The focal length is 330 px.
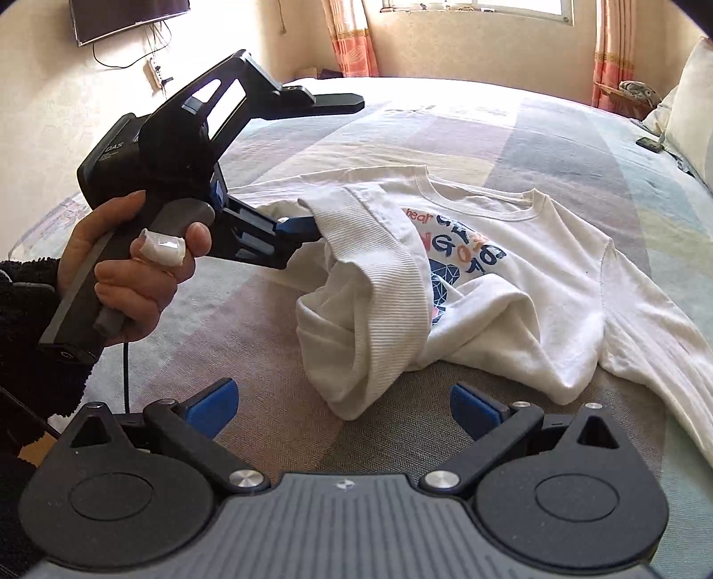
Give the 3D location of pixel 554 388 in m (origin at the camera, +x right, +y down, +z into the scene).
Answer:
(0.135, 0.053, 0.181)

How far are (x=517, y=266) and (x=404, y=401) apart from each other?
16.0cm

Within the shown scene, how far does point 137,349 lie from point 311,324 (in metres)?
0.198

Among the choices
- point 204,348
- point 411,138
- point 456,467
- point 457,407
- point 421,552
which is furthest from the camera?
point 411,138

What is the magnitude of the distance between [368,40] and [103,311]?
2.638 m

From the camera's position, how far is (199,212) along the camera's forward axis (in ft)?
0.550

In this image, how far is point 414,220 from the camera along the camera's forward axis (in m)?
0.328

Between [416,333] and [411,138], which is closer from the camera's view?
[416,333]

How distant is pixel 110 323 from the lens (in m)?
0.136

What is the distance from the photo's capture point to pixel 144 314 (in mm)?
152

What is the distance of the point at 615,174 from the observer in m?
0.407

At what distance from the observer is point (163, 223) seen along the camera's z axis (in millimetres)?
157

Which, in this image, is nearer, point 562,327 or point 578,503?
point 578,503

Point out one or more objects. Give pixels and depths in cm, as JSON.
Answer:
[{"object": "white sweatshirt", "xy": [534, 285], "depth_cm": 25.4}, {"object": "bed", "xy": [312, 147], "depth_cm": 57.5}]

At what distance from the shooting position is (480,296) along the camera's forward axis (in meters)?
0.224

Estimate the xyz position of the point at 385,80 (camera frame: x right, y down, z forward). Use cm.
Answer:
(16.8, -97.3, 117.9)

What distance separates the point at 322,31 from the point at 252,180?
8.203 ft

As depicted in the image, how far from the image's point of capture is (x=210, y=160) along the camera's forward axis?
0.156m
